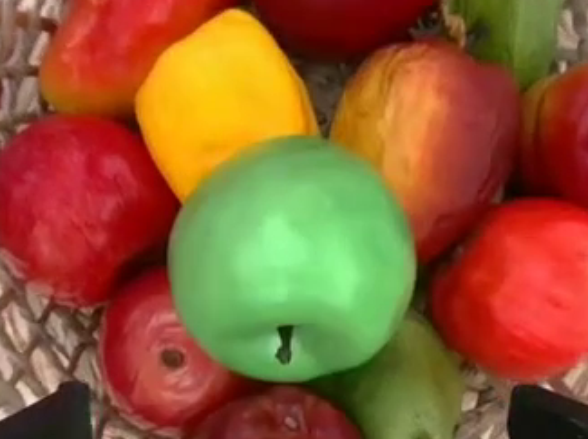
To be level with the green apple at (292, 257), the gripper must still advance 3 inches.
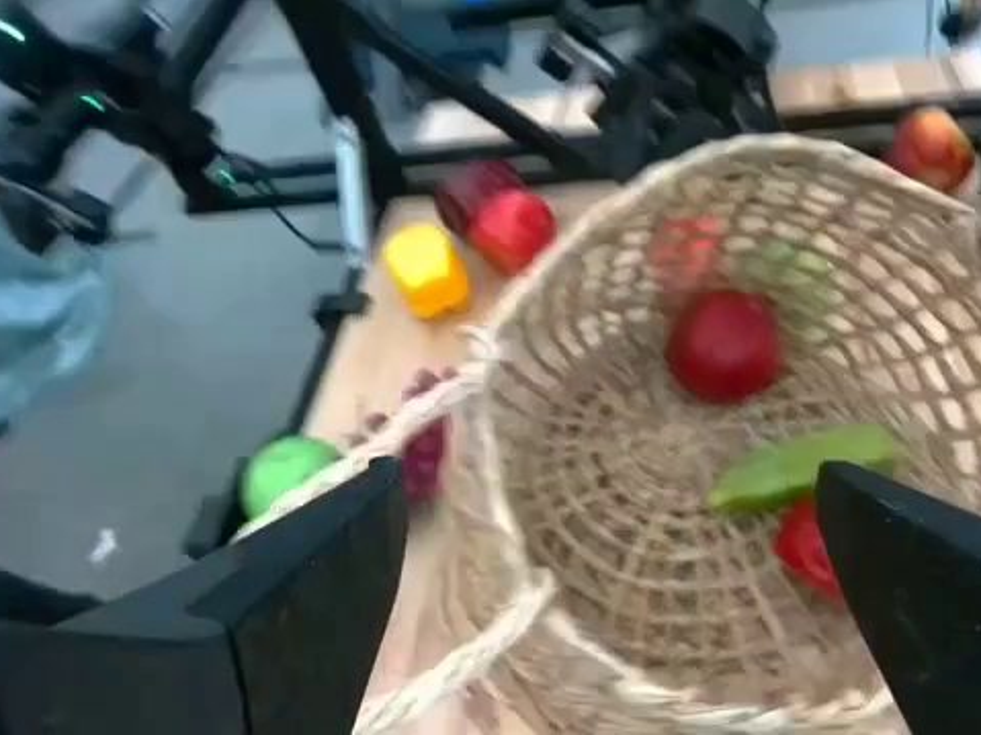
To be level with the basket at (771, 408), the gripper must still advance 15 inches.
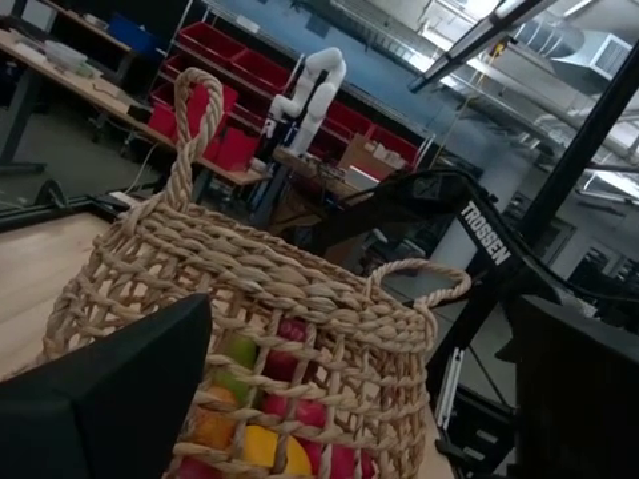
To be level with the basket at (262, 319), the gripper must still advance 5 inches.
